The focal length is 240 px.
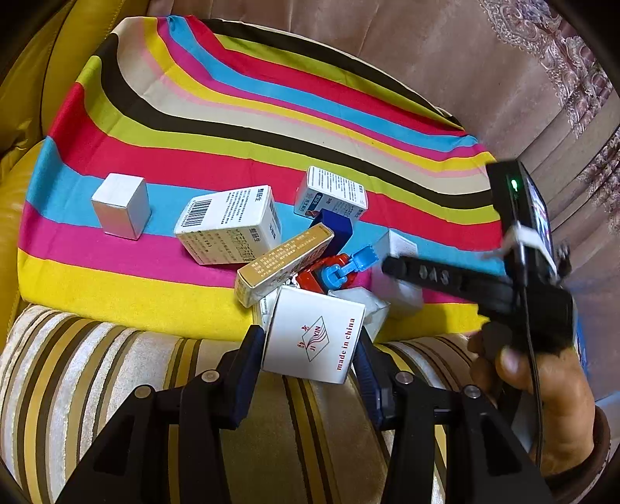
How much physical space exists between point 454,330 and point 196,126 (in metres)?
0.44

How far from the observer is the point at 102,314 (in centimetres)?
13.0

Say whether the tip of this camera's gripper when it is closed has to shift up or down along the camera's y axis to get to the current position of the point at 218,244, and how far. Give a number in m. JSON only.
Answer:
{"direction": "up", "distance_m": 0.051}

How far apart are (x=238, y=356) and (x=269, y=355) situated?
0.057 feet

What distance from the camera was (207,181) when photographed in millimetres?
225

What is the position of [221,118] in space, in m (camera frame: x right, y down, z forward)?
(-0.127, -0.223, 0.291)

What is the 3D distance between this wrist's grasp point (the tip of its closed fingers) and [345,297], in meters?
0.05

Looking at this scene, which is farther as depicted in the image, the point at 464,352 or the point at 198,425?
the point at 464,352

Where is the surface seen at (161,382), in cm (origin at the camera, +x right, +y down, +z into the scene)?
(-7.2, 5.7, 9.4)

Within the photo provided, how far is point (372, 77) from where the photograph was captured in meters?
0.43

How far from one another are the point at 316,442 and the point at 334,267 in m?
0.12

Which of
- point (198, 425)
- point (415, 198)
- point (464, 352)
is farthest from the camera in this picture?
point (415, 198)

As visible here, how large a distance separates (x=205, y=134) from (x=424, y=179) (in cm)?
43.6

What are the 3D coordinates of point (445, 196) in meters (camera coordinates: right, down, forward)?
(0.302, -0.155, 0.440)

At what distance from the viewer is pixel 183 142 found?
0.786ft

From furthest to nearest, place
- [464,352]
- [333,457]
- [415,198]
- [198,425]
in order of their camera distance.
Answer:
1. [415,198]
2. [464,352]
3. [333,457]
4. [198,425]

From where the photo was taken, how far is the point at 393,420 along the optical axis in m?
0.06

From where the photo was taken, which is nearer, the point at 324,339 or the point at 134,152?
the point at 324,339

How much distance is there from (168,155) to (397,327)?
1.039 feet

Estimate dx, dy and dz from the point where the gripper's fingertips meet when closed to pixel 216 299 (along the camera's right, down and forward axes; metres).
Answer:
(-0.068, -0.011, 0.043)

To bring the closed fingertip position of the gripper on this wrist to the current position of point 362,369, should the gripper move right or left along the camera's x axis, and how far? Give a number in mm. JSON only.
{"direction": "right", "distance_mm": 23}

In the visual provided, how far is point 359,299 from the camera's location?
0.552 ft

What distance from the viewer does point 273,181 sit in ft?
0.85

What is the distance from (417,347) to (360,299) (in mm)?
81

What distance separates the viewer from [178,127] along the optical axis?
0.25 m

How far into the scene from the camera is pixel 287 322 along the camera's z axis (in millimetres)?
102
